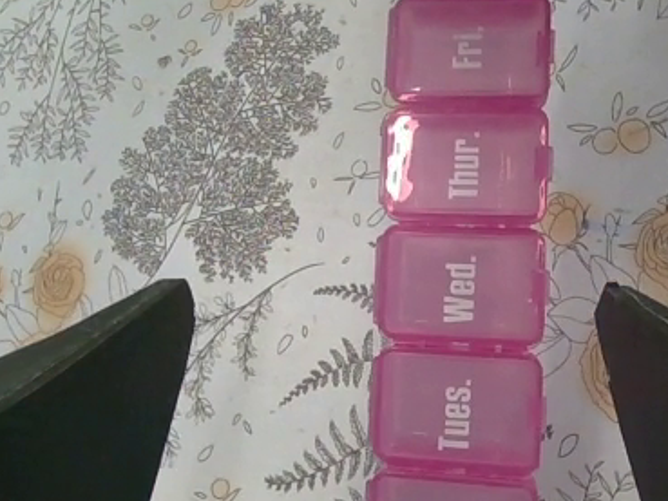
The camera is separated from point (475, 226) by 17 cm.
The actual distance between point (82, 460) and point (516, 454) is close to 9 cm.
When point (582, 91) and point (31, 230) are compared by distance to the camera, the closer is point (582, 91).
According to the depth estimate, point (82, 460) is 10 cm from the camera.
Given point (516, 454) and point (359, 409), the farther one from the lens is point (359, 409).
